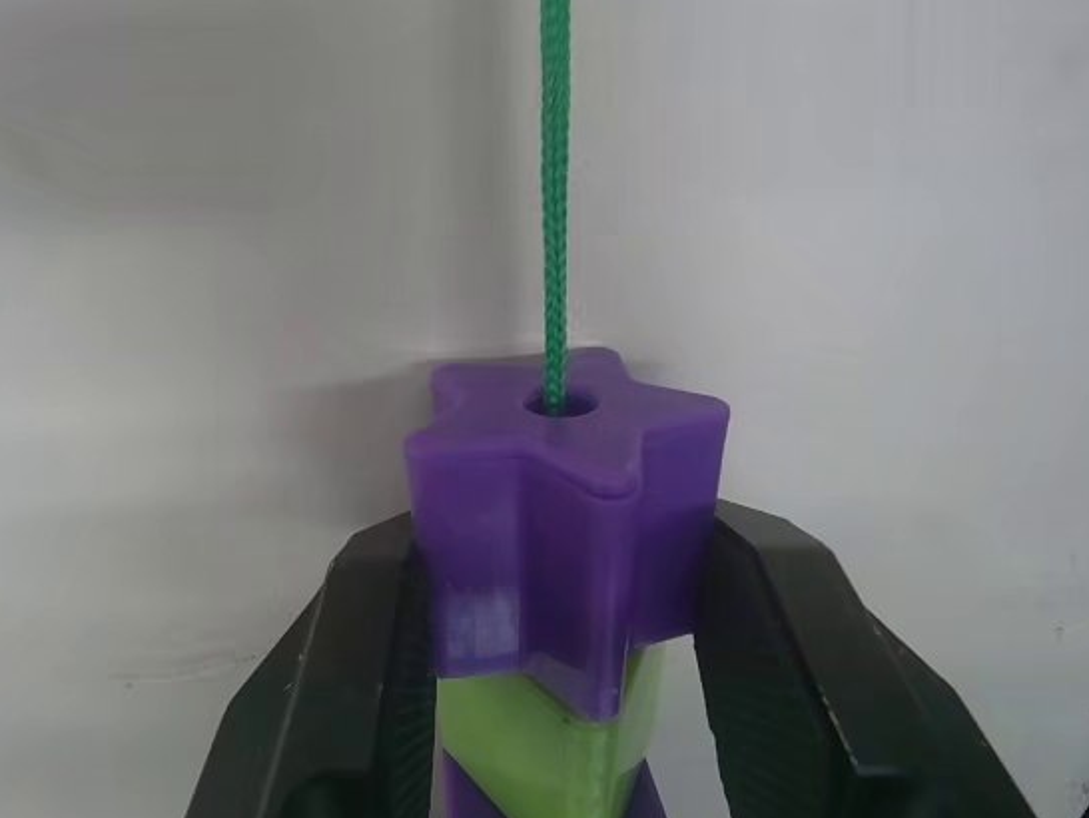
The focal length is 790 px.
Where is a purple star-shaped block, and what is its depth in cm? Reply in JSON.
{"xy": [563, 527], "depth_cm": 7.7}
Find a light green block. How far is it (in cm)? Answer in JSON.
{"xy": [559, 773], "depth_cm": 9.8}
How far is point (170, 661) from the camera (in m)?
0.115
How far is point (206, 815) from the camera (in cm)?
5.9
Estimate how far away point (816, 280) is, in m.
0.096
